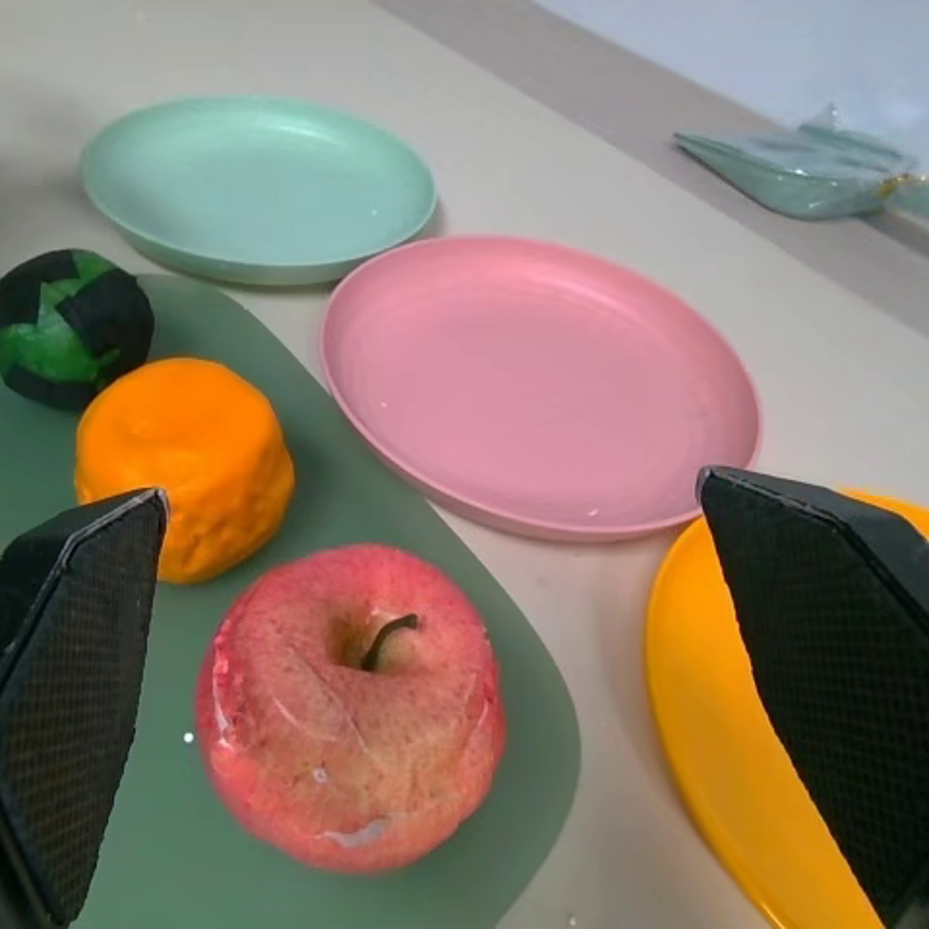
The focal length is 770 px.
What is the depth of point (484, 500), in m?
0.29
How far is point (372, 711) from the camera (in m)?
0.17
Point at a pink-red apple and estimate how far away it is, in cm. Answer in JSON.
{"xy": [353, 715], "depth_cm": 16.4}
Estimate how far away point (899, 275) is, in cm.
46.5
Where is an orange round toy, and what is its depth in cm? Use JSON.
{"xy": [180, 426], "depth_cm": 23.2}
